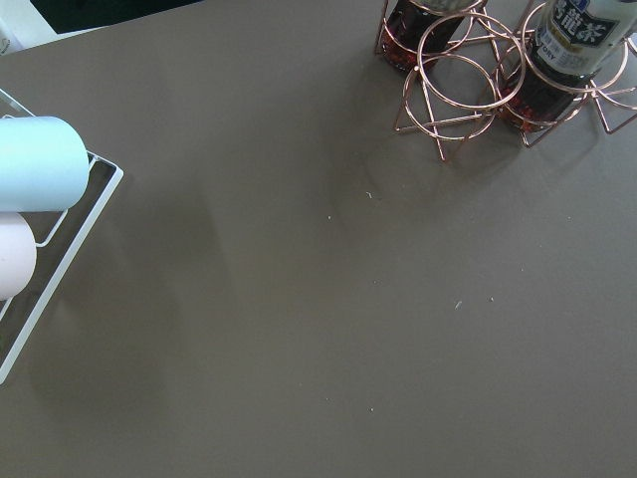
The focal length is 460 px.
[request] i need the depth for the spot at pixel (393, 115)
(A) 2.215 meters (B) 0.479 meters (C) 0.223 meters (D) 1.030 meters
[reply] (B) 0.479 meters
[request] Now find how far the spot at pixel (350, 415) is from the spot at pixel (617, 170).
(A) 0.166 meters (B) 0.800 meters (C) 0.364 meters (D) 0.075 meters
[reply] (C) 0.364 meters
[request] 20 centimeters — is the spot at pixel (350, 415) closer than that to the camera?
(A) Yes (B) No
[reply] (B) No
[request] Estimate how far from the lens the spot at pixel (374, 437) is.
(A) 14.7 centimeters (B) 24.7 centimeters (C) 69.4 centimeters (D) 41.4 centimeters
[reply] (D) 41.4 centimeters
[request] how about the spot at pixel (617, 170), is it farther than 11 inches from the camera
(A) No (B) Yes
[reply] (B) Yes
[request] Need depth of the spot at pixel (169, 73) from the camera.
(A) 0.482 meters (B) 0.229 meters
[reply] (A) 0.482 meters
